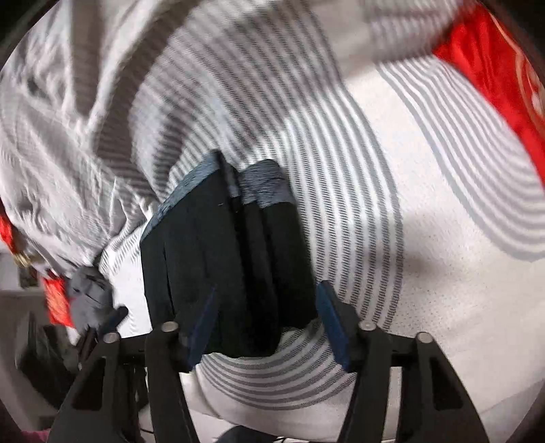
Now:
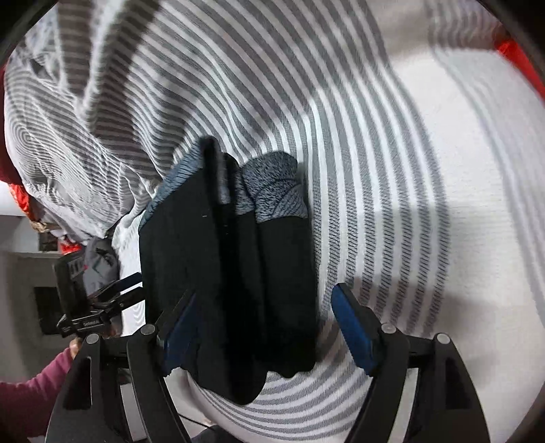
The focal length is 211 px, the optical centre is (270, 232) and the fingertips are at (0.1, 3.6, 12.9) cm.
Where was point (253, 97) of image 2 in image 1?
[242, 120]
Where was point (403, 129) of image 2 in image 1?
[358, 135]
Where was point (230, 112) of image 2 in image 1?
[223, 133]
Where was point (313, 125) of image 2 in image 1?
[290, 138]
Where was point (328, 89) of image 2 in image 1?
[299, 109]
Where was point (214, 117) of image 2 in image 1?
[208, 138]
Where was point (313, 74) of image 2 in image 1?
[287, 99]
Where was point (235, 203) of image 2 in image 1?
[242, 196]
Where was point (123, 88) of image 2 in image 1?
[128, 112]
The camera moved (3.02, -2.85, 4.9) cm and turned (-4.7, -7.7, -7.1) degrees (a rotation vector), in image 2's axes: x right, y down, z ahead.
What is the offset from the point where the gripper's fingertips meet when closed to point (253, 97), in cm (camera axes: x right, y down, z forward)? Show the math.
In image 1: (242, 120)
Lens distortion: large, but it mostly cancels out here
With the camera's turn undone = (242, 120) rotated by (4.7, 7.7, 7.1) degrees = (286, 96)
Parallax in x = 286 - 253 = 33 px
Pixels from centre = 286 - 270 = 16 px
Depth = (focal length * move right - pixels from centre * move ahead) / parallax = (211 * 3.02 - 16 * 4.9) / 33 = (637.22 - 78.4) / 33 = 558.82 / 33 = 16.9 cm
Right of the camera ≈ -1.6 cm
Down from the camera ≈ -12.8 cm
From the fingertips = (right, down, depth) - fingertips = (-1.6, -12.8, 16.9) - (0.1, 3.6, 12.9) = (-1.7, -16.4, 4.0) cm
Between the fingers? no
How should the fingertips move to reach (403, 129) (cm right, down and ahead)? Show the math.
In image 1: (358, 135)
Lens distortion: too large to triangulate
Depth by eye ≈ 11.4 cm
Right of the camera ≈ 9.5 cm
Down from the camera ≈ -7.3 cm
From the fingertips = (right, down, depth) - fingertips = (9.5, -7.3, 11.4) - (0.1, 3.6, 12.9) = (9.4, -10.9, -1.5) cm
Between the fingers? no
